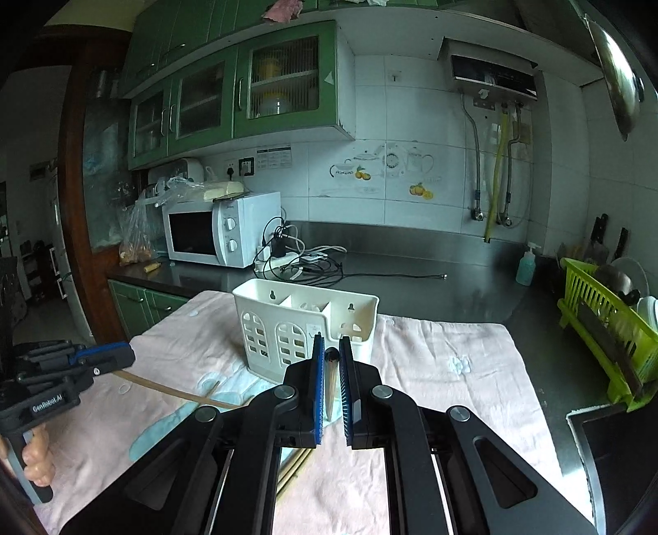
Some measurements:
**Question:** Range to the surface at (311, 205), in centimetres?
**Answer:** Roughly 107.2 cm.

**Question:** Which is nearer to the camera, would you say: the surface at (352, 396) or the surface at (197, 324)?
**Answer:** The surface at (352, 396).

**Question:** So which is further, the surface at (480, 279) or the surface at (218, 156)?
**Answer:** The surface at (218, 156).

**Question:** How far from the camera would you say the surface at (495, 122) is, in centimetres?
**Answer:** Roughly 70.8 cm.

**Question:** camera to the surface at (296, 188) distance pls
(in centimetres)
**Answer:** Roughly 105.9 cm.

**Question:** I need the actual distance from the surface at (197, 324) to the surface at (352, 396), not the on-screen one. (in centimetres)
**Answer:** Roughly 52.7 cm.

